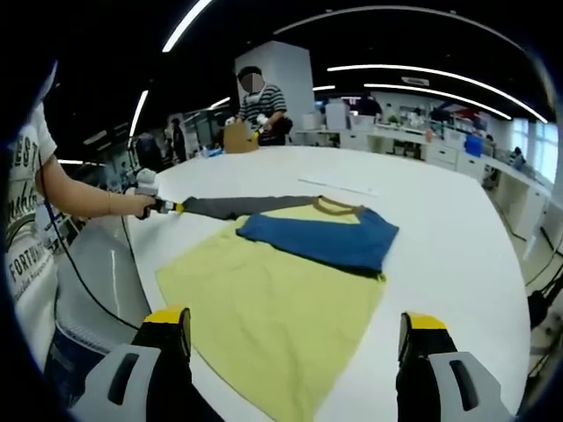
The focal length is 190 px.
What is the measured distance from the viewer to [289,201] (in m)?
0.492

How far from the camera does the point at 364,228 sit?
0.351 metres

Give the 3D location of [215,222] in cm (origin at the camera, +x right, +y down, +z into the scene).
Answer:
(-19.3, -0.7, 44.9)

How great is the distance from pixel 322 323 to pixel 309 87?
13.024 feet

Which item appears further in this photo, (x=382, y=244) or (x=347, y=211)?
(x=347, y=211)

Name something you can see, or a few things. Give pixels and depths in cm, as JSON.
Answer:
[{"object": "white desk", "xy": [440, 236], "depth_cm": 29.0}]

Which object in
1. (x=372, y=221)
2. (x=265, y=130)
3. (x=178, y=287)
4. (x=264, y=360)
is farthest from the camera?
(x=265, y=130)

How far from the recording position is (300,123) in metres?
2.785

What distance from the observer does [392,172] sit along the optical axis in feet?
2.059

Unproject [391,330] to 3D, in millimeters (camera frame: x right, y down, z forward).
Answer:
(123, 127, 178)

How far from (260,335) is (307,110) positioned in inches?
144.97

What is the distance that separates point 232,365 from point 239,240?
24.6cm

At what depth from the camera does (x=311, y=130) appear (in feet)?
8.351

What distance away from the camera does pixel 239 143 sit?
4.343 ft

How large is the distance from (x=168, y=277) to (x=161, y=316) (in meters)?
0.283

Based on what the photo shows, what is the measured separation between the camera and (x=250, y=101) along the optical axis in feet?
4.414

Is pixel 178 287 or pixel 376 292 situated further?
pixel 178 287

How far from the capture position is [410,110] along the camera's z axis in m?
3.664
